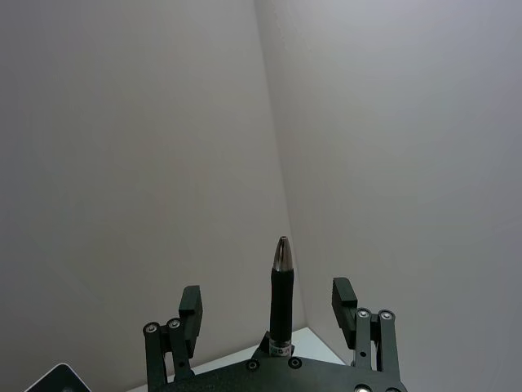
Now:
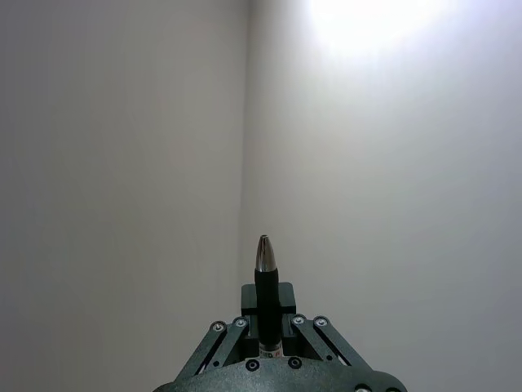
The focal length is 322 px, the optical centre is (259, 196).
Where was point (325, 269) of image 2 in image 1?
[369, 135]
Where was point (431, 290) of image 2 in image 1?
[513, 106]
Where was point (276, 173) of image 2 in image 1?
[297, 47]
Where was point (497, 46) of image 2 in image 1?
out of view
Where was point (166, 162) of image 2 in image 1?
[176, 68]
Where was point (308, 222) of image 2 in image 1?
[342, 88]
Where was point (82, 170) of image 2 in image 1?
[91, 93]
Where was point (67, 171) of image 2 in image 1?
[76, 97]
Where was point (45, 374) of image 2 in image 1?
[116, 294]
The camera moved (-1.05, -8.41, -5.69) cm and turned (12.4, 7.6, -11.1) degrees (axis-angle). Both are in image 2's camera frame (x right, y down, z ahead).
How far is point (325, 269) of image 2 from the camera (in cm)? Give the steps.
Match in image 1: (369, 135)
Lens distortion: small
Without the rotation = (369, 135) rotated by (-12.4, -7.6, 11.1) degrees = (325, 223)
Disparity in y = 223 - 269 = -46 px
Pixels from centre = 223 - 196 = 27 px
Depth = (focal length × move down - pixels from centre × move ahead) / disparity = (322 × (-8.41) - 27 × (-5.69)) / (-46) = (-2708.02 - (-153.63)) / (-46) = -2554.39 / (-46) = 55.5 cm
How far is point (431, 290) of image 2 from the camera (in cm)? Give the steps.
Match in image 1: (513, 106)
Lens distortion: small
Without the rotation = (513, 106) rotated by (-12.4, -7.6, 11.1) degrees = (451, 223)
Disparity in y = 223 - 290 = -67 px
Pixels from centre = 223 - 196 = 27 px
Depth = (focal length × move down - pixels from centre × move ahead) / disparity = (322 × (-8.41) - 27 × (-5.69)) / (-67) = (-2708.02 - (-153.63)) / (-67) = -2554.39 / (-67) = 38.1 cm
